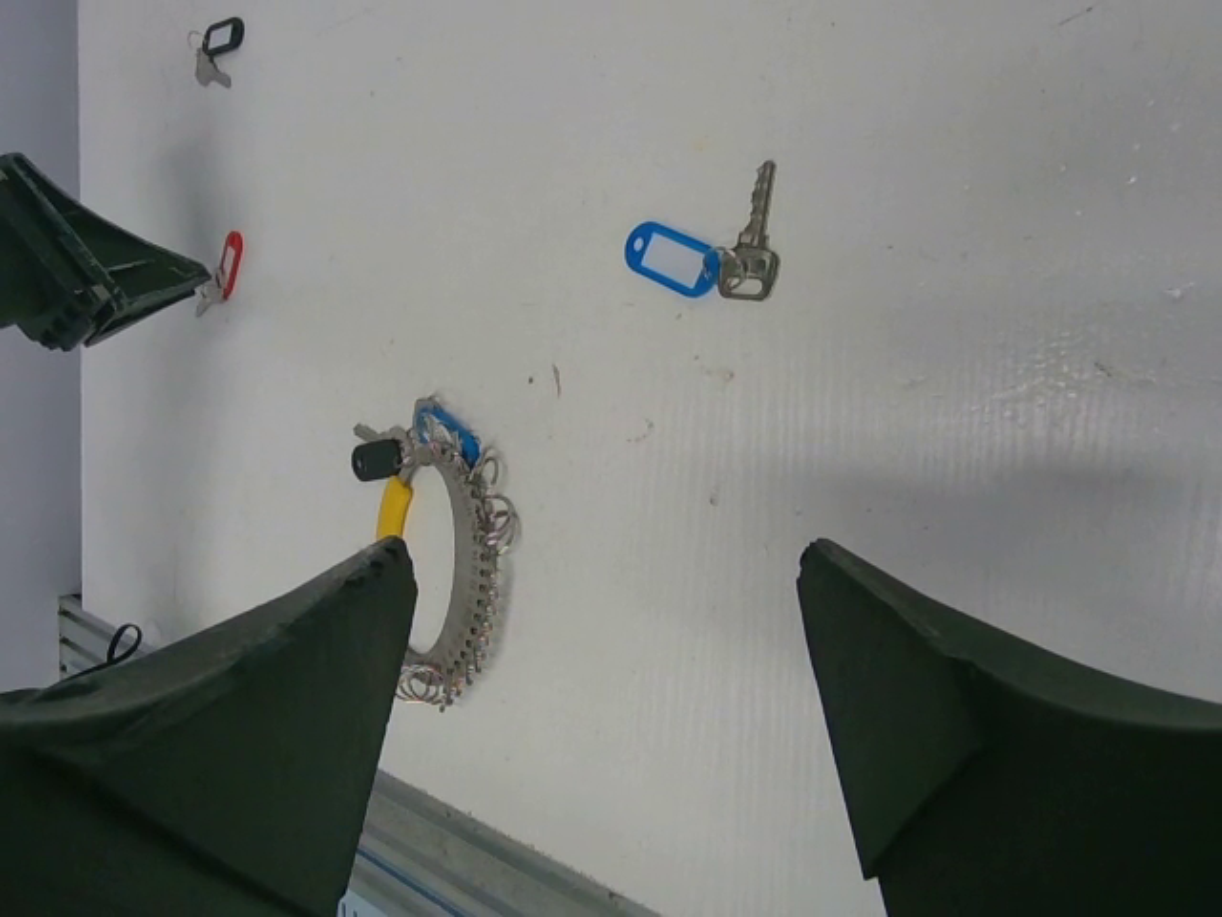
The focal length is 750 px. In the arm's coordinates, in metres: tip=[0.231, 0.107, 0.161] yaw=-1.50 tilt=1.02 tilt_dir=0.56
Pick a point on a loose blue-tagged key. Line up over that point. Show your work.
Loose blue-tagged key: at (711, 260)
Where the gripper would land: (855, 503)
Offset right in the picture ≈ -0.058 m
Offset up in the picture ≈ 0.093 m
Picture right, in the arm's axes = (cos(yaw), sin(yaw)) = (cos(-1.50), sin(-1.50)) = (0.071, -0.997)
Picture up, in the arm's axes = (-sin(yaw), cos(yaw)) = (0.997, 0.071)
Move = offset right * picture right + offset up * picture up = -0.058 * (0.071, -0.997) + 0.093 * (0.997, 0.071) = (0.089, 0.064) m
Target = tip + move = (0.231, 0.107) + (0.089, 0.064) = (0.320, 0.171) m
Length of the move = sqrt(0.089^2 + 0.064^2) = 0.110 m
Lined up before the move (within 0.02 m)? 0.110 >= 0.02, so no
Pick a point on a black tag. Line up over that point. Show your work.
Black tag: at (367, 461)
Where the gripper would land: (855, 503)
Offset right in the picture ≈ -0.284 m
Offset up in the picture ≈ 0.008 m
Picture right, in the arm's axes = (cos(yaw), sin(yaw)) = (cos(-1.50), sin(-1.50)) = (0.071, -0.997)
Picture up, in the arm's axes = (-sin(yaw), cos(yaw)) = (0.997, 0.071)
Move = offset right * picture right + offset up * picture up = -0.284 * (0.071, -0.997) + 0.008 * (0.997, 0.071) = (-0.012, 0.284) m
Target = tip + move = (0.231, 0.107) + (-0.012, 0.284) = (0.219, 0.391) m
Length of the move = sqrt((-0.012)^2 + 0.284^2) = 0.284 m
Lined up before the move (within 0.02 m)? 0.284 >= 0.02, so no
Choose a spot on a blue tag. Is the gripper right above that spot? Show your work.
Blue tag: at (440, 425)
Where the gripper would land: (855, 503)
Offset right in the picture ≈ -0.220 m
Offset up in the picture ≈ 0.029 m
Picture right, in the arm's axes = (cos(yaw), sin(yaw)) = (cos(-1.50), sin(-1.50)) = (0.071, -0.997)
Picture up, in the arm's axes = (-sin(yaw), cos(yaw)) = (0.997, 0.071)
Move = offset right * picture right + offset up * picture up = -0.220 * (0.071, -0.997) + 0.029 * (0.997, 0.071) = (0.013, 0.221) m
Target = tip + move = (0.231, 0.107) + (0.013, 0.221) = (0.244, 0.328) m
Length of the move = sqrt(0.013^2 + 0.221^2) = 0.221 m
Lined up (within 0.02 m)? 0.221 >= 0.02, so no
